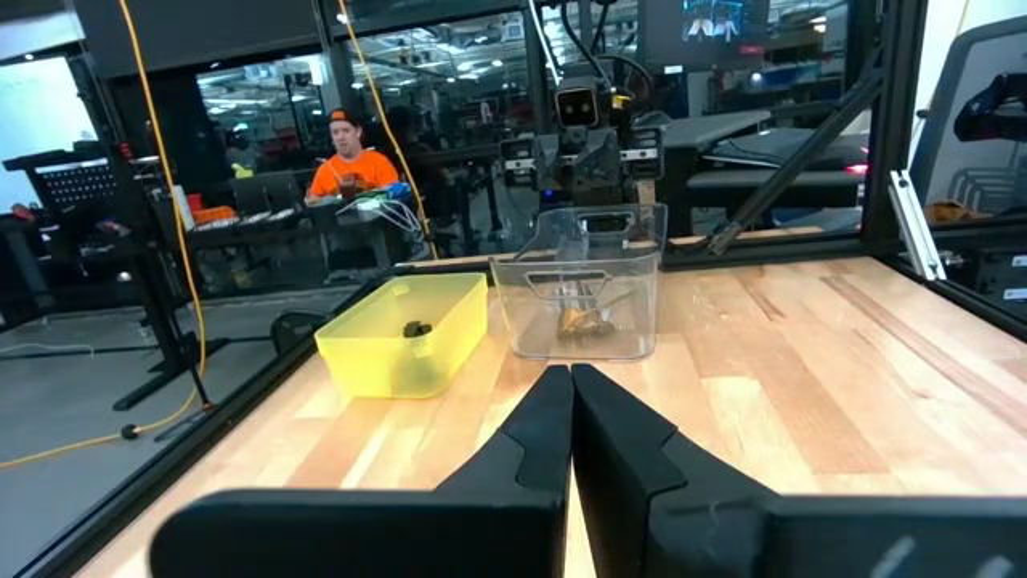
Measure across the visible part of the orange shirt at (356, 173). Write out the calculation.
Actual size ≈ 41.4 cm
Endpoints: (315, 178), (394, 169)
Size in the image = √((394 − 315)² + (178 − 169)²) = 80 px
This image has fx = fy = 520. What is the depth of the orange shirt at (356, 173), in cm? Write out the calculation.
Distance from the camera = focal length × actual size ÷ size in the image = 520 × 41.4 ÷ 80 = 269.1 cm
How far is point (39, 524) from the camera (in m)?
1.741
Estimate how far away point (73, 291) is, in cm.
399.9
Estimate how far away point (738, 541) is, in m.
0.040
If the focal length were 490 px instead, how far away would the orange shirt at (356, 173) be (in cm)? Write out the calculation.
Distance from the camera = focal length × actual size ÷ size in the image = 490 × 41.4 ÷ 80 = 253.6 cm
